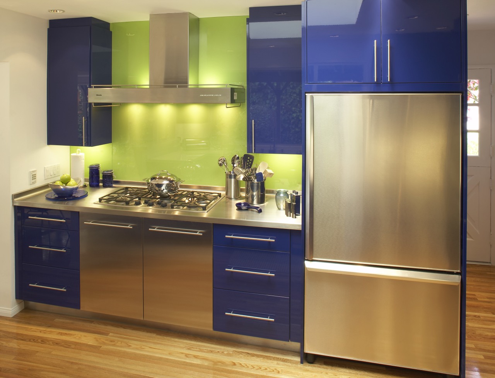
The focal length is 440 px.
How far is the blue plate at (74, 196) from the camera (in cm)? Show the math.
Endpoints: (45, 197), (88, 193)
True size ≈ 32.9 cm
Apparent size = √((88 - 45)² + (197 - 193)²) = 43 px
Distance = focal length · true size / apparent size = 440 · 32.9 / 43 = 336.7 cm
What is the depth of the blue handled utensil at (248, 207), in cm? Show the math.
Endpoints: (235, 205), (261, 208)
True size ≈ 18.5 cm
Apparent size = √((261 - 235)² + (208 - 205)²) = 26 px
Distance = focal length · true size / apparent size = 440 · 18.5 / 26 = 313.1 cm
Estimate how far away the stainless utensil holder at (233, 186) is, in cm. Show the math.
Endpoints: (231, 171), (232, 198)
True size ≈ 21.0 cm
Apparent size = √((232 - 231)² + (198 - 171)²) = 27 px
Distance = focal length · true size / apparent size = 440 · 21.0 / 27 = 342.2 cm
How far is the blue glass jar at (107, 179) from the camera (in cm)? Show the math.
Endpoints: (107, 170), (107, 187)
True size ≈ 15.0 cm
Apparent size = 187 - 170 = 17 px
Distance = focal length · true size / apparent size = 440 · 15.0 / 17 = 388.2 cm
